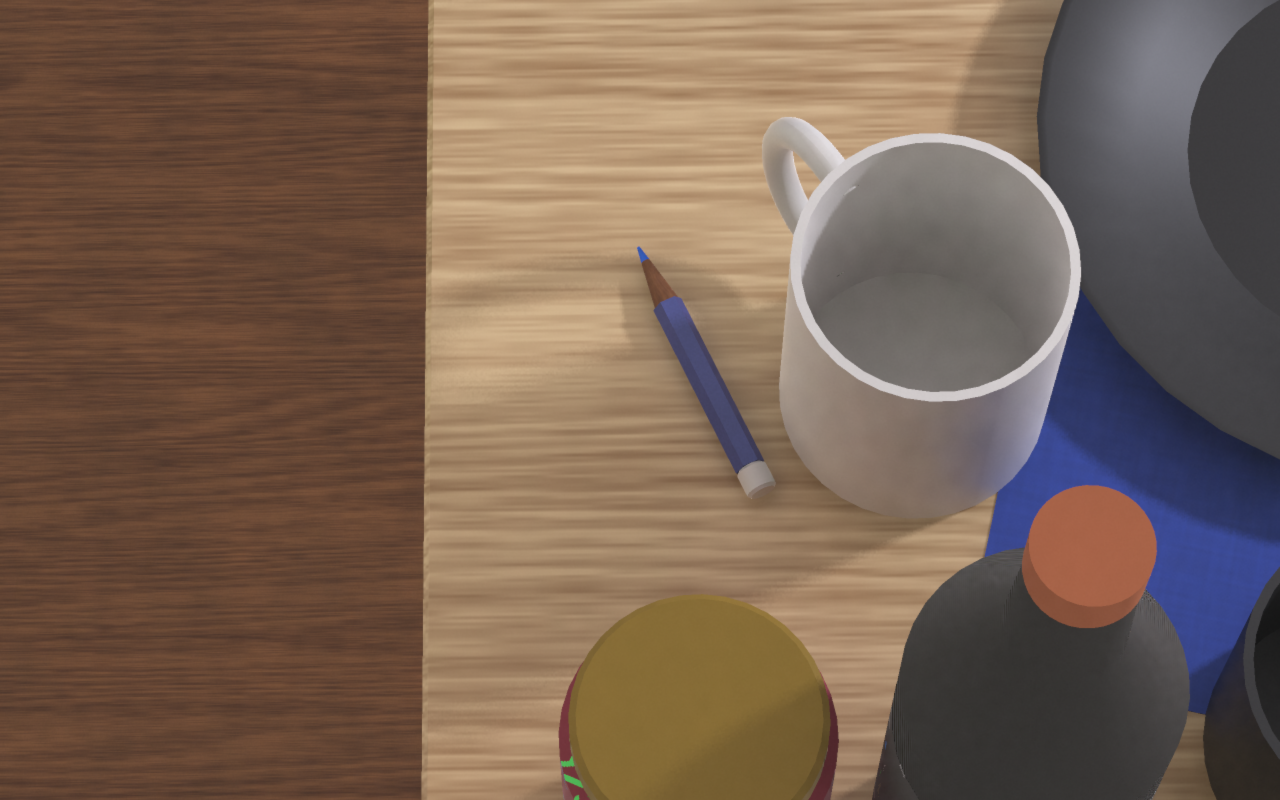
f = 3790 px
Q1. What's the distance from my viewpoint to the pencil at [708, 384] in meters?
A1. 1.21

Q2. What's the distance from my viewpoint to the bottle at [1042, 669] in meters?
A2. 0.93

Q3. What's the distance from my viewpoint to the mug at [921, 312] in meters?
A3. 1.23

